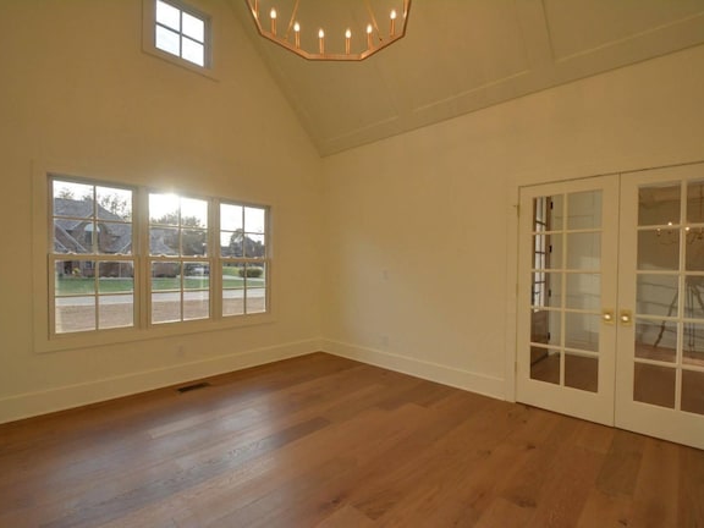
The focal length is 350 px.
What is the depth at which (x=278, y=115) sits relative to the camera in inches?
193

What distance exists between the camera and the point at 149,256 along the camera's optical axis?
3.80 metres

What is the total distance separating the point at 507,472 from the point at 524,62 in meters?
3.40

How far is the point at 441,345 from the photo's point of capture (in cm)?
397

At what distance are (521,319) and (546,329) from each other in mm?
233

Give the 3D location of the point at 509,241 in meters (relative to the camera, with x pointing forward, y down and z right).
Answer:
(3.45, -0.22, 1.56)

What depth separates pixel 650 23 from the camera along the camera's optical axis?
2.60 metres

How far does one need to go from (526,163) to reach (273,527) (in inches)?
138

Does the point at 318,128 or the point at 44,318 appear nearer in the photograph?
the point at 44,318

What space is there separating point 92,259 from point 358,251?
9.91ft

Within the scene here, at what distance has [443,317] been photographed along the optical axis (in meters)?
3.97

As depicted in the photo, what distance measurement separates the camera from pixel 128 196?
12.2 feet

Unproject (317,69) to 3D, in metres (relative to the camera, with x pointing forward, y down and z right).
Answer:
(4.43, -2.46, -0.43)

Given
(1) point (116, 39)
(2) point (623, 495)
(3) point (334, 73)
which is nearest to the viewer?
(2) point (623, 495)

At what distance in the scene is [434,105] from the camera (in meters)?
3.91

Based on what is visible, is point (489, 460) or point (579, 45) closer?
point (489, 460)

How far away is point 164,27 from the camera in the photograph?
3.95 m

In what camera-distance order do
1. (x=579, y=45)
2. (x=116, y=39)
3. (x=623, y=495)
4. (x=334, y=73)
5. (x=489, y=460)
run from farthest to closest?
(x=334, y=73) → (x=116, y=39) → (x=579, y=45) → (x=489, y=460) → (x=623, y=495)

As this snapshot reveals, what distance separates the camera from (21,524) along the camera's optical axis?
184 centimetres

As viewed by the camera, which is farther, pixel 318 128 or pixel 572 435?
pixel 318 128

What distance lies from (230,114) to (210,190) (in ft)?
3.31

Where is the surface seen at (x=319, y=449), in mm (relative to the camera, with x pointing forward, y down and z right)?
(2576, 1358, -234)

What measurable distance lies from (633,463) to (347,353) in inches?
132
